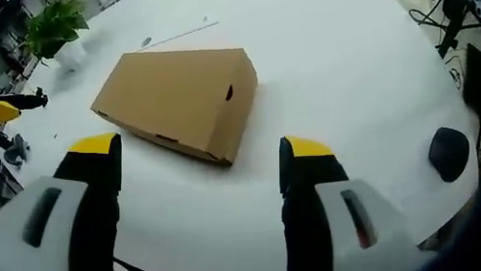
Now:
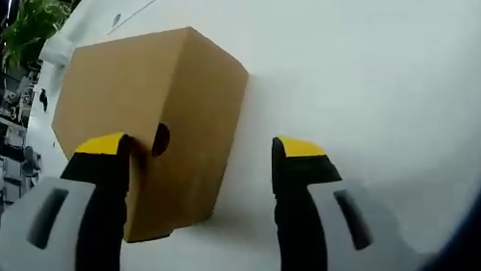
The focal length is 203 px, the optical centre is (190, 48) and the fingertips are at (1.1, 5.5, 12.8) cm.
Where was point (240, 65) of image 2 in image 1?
[257, 76]
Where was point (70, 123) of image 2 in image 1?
[117, 108]
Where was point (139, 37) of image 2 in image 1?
[194, 52]
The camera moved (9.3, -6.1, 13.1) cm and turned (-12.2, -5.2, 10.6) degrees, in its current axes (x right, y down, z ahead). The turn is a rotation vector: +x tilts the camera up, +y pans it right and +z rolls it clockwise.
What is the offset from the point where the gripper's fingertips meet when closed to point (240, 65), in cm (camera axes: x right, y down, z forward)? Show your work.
Match in image 1: (257, 76)
Lens distortion: small
Corrected for the turn = (257, 76) rotated by (12.2, 5.2, -10.6) degrees = (278, 18)
Disparity in y = 18 − 65 = -47 px
Pixels from centre = 18 − 48 = -30 px
Depth = (focal length × move down − pixels from centre × move ahead) / disparity = (203 × (-6.1) − (-30) × 13.1) / (-47) = (-1238.3 − (-393)) / (-47) = -845.3 / (-47) = 18.0 cm
Right of the camera = (x − centre x) × depth / focal length = (240 − 190) × 18.0 / 203 = 4.4 cm
Down from the camera = (y − centre y) × depth / focal length = (65 − 48) × 18.0 / 203 = 1.5 cm
Offset = (right, down, depth) − fingertips = (4.4, 1.5, 18.0) − (1.1, 5.5, 12.8) = (3.3, -4.0, 5.2) cm
Would closing now pinch that exact spot? no
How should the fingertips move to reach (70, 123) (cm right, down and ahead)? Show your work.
Match in image 1: (117, 108)
Lens distortion: too large to triangulate
Depth ≈ 20.8 cm
Right of the camera ≈ -15.0 cm
Down from the camera ≈ 9.4 cm
Offset = (right, down, depth) − fingertips = (-15.0, 9.4, 20.8) − (1.1, 5.5, 12.8) = (-16.1, 3.9, 8.0) cm
Would closing now pinch that exact spot? no
